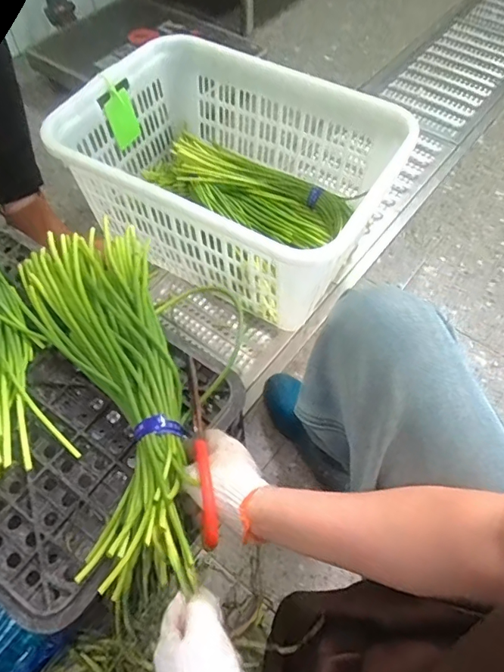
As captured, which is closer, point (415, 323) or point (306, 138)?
point (415, 323)

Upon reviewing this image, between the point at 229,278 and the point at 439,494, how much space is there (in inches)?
22.96

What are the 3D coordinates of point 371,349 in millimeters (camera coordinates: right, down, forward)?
(99, 11, 400)

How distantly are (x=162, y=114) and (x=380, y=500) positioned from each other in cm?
99.3

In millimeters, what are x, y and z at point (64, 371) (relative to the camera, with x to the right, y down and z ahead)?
(-233, 44, 603)

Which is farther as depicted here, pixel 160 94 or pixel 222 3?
pixel 222 3

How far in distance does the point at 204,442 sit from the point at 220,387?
0.355 ft

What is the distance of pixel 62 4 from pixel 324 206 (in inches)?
40.16

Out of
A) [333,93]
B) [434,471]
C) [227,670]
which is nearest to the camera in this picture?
[227,670]

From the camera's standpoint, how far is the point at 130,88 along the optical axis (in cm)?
96.9

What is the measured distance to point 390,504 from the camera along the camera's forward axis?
37.8cm

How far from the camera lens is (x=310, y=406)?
472 mm

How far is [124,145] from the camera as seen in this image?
1.012 metres

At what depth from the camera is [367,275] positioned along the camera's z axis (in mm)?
1032

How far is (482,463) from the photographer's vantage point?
38.2 cm

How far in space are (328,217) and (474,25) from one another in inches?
45.21

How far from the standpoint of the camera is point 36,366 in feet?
1.999

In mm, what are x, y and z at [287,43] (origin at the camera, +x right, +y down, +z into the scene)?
(107, -893, 1482)

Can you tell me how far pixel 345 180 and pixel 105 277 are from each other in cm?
67.9

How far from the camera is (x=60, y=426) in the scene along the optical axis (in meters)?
0.565

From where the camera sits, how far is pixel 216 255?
2.728 ft

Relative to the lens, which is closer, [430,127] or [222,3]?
[430,127]

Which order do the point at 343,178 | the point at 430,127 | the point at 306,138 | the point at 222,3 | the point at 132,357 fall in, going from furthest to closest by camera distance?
1. the point at 222,3
2. the point at 430,127
3. the point at 343,178
4. the point at 306,138
5. the point at 132,357
